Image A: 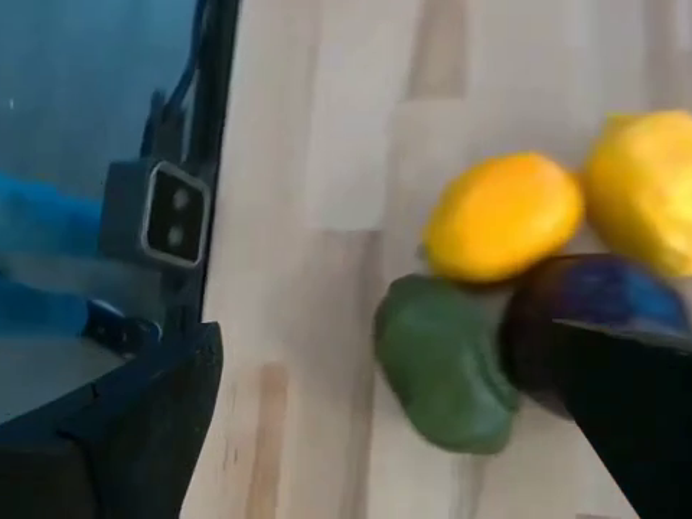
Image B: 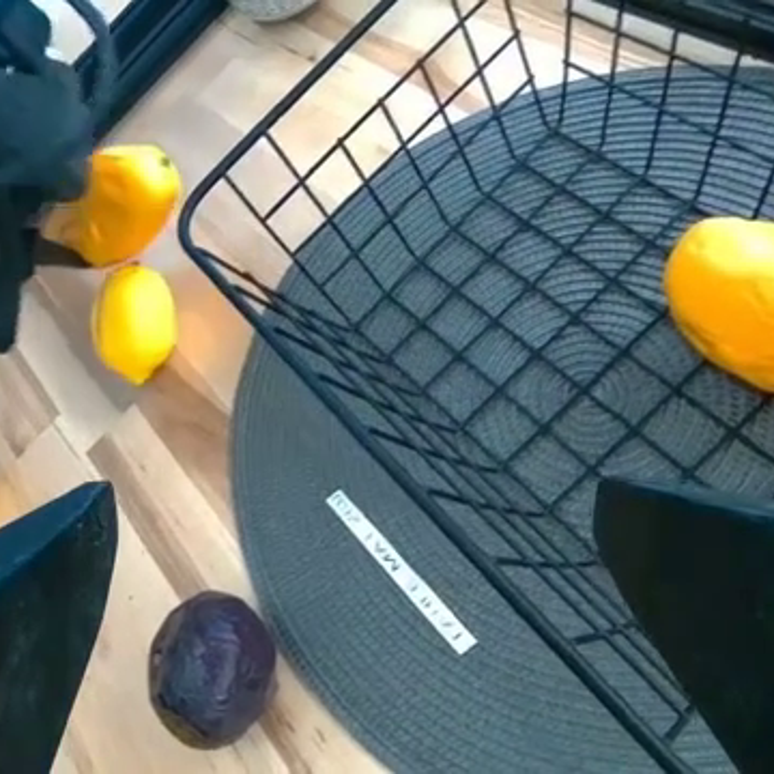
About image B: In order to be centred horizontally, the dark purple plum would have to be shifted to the right.
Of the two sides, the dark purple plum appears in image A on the right.
